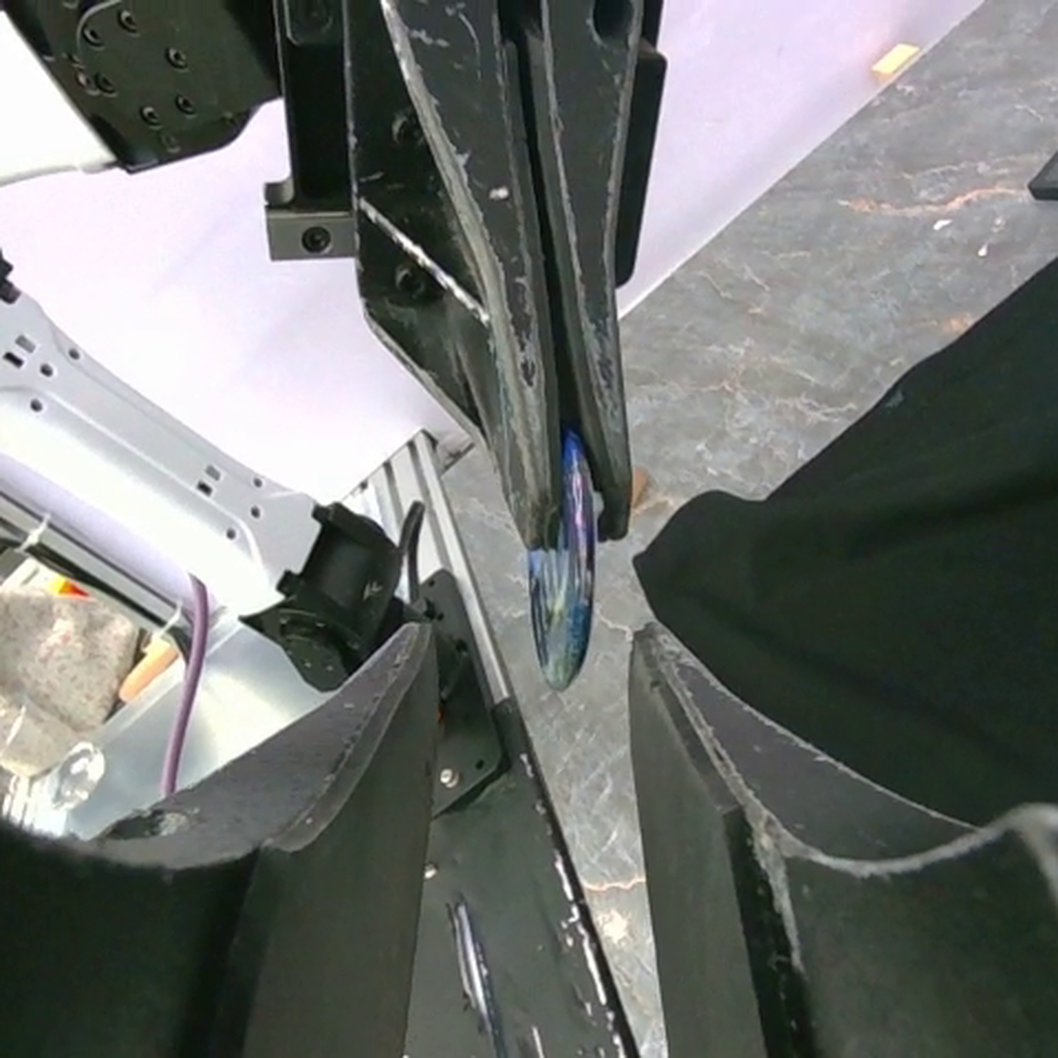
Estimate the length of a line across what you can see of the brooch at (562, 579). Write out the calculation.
Physical size ≈ 3.9 cm
Endpoints: (562, 455), (562, 688)
Size in pixels = 688 − 455 = 233 px
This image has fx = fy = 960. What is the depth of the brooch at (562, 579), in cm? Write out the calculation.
Depth = focal length × physical size / size in pixels = 960 × 3.9 / 233 = 16.1 cm
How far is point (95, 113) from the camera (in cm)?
27.4
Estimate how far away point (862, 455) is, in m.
0.51
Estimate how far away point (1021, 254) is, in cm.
52.8
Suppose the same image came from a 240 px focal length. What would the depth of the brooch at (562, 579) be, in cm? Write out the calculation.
Depth = focal length × physical size / size in pixels = 240 × 3.9 / 233 = 4.0 cm
